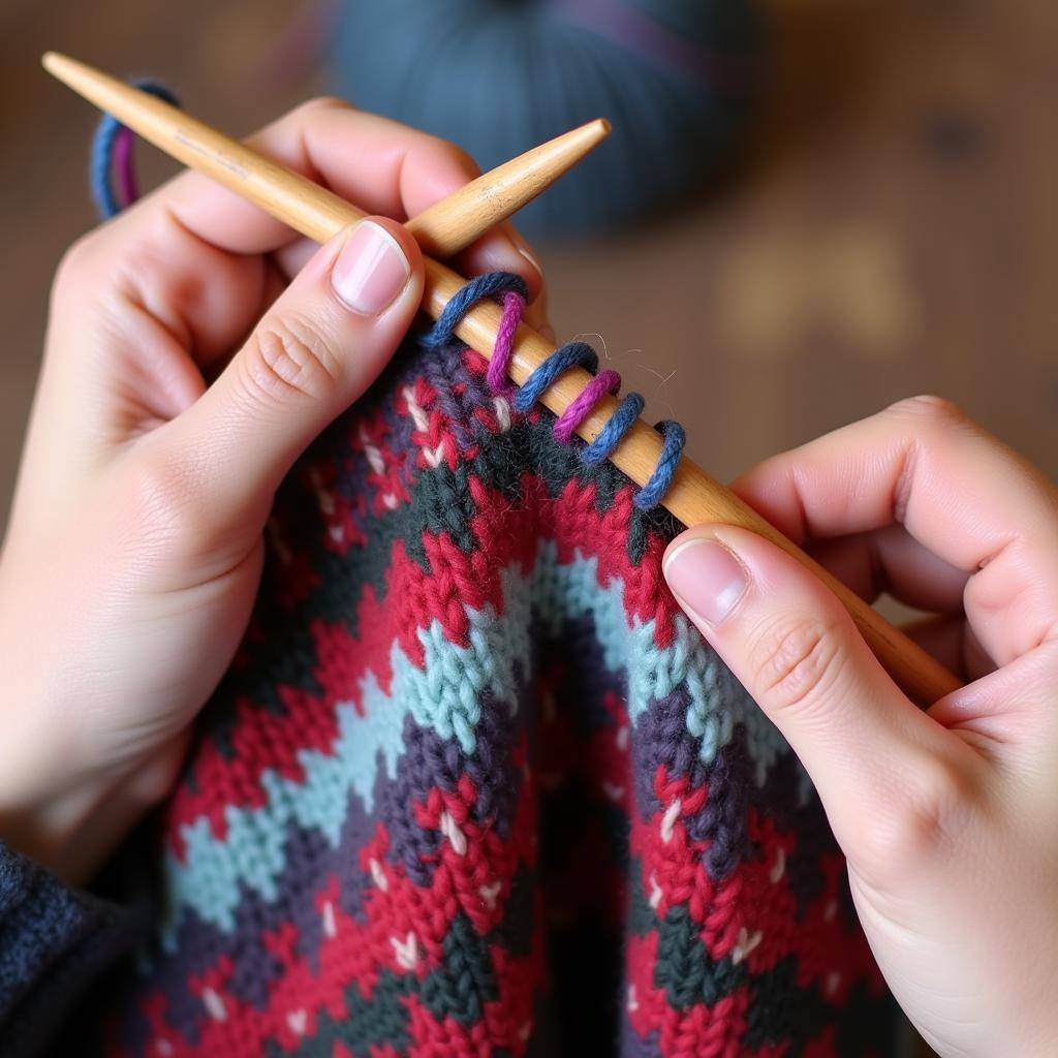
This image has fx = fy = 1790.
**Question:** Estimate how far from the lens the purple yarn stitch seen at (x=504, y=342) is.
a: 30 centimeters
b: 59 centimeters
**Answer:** a: 30 centimeters

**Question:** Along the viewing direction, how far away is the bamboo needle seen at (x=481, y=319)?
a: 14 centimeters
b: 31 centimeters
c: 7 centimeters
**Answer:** b: 31 centimeters

